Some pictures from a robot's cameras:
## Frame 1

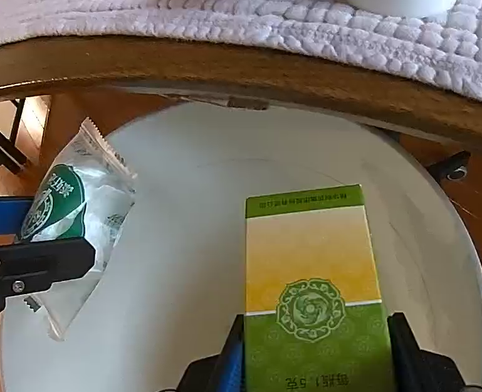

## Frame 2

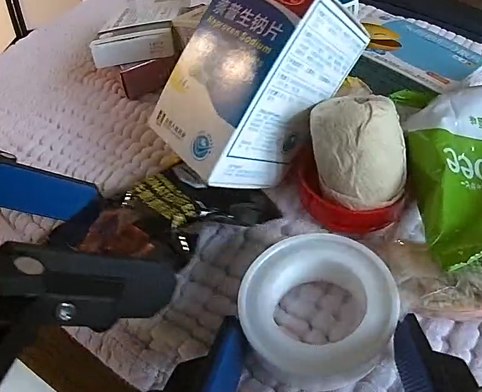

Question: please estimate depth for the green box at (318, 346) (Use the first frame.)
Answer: 94mm

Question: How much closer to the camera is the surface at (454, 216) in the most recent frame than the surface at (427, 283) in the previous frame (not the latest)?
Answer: 41mm

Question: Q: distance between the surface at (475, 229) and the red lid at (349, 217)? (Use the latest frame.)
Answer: 47mm

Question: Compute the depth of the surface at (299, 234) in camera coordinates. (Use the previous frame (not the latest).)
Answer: 115mm

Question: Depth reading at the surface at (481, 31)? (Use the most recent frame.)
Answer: 260mm

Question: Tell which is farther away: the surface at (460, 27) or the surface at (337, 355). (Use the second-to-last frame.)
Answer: the surface at (460, 27)

